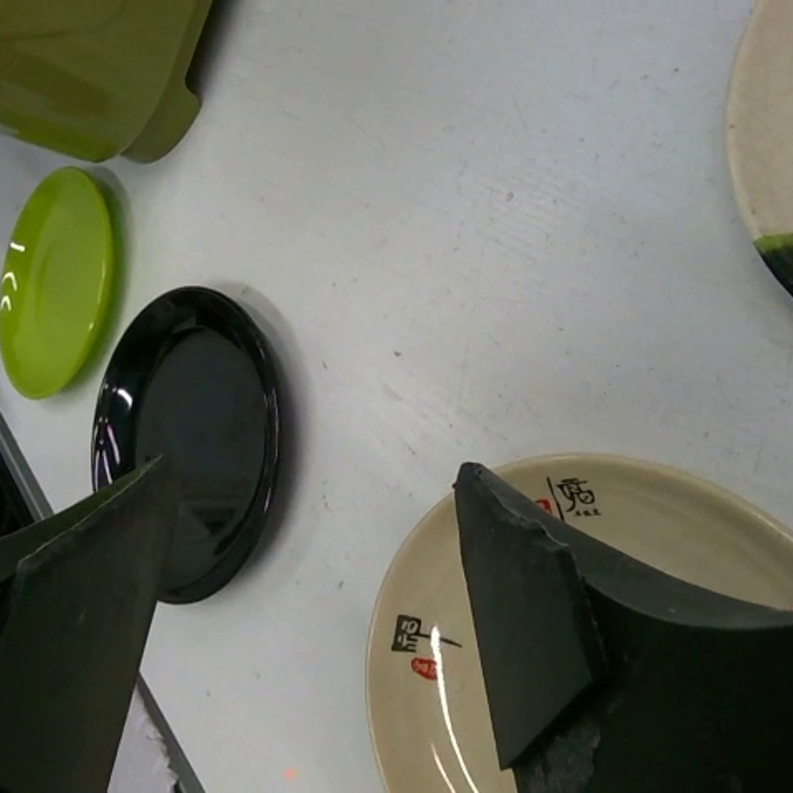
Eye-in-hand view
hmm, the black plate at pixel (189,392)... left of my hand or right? Left
